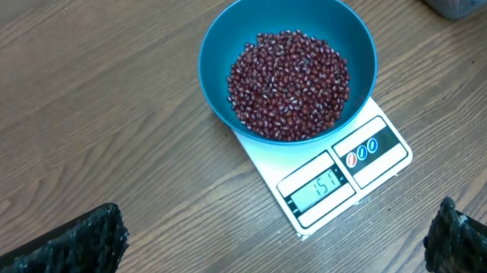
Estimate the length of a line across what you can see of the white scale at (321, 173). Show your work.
Real span ~ 15.2 cm
Edges: (268, 186), (383, 112)
Span in the image = sqrt((383 - 268)**2 + (186 - 112)**2) = 137 px
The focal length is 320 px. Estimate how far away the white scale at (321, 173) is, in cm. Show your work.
Distance from the camera = focal length * real span / span in the image = 320 * 15.2 / 137 = 35.5 cm
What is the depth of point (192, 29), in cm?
44.2
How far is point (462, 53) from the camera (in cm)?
41.3
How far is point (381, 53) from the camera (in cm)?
41.7
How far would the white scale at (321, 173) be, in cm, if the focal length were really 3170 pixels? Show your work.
Distance from the camera = focal length * real span / span in the image = 3170 * 15.2 / 137 = 351.7 cm
